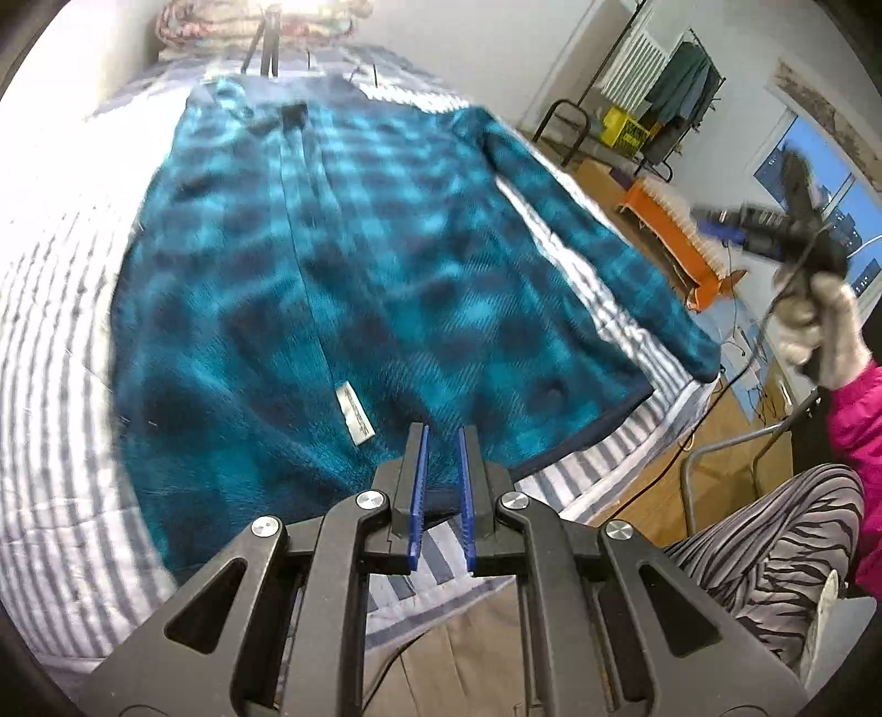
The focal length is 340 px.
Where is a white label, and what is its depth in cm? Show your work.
Pixel: (353, 414)
Opposite edges: (338, 386), (365, 441)
Size in pixels = √((365 - 338)² + (441 - 386)²) = 61 px
True size ≈ 3.1 cm
Distance from the camera = focal length · true size / size in pixels = 340 · 3.1 / 61 = 17.3 cm
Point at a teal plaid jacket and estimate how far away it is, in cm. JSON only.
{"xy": [353, 264], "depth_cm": 21.1}
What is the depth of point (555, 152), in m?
2.155
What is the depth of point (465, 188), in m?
0.351
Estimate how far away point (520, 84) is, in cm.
188.1
